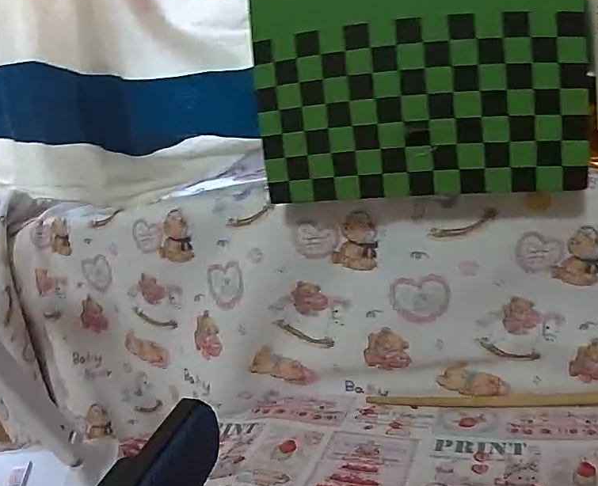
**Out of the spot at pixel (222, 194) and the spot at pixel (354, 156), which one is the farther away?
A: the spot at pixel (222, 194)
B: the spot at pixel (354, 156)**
A: the spot at pixel (222, 194)

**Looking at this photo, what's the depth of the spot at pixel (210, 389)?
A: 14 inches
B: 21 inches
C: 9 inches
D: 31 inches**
A: 14 inches

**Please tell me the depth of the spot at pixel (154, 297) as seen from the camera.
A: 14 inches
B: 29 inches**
A: 14 inches

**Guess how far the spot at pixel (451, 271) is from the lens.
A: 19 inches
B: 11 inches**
B: 11 inches

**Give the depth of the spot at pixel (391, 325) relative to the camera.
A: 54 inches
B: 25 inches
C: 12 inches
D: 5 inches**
C: 12 inches

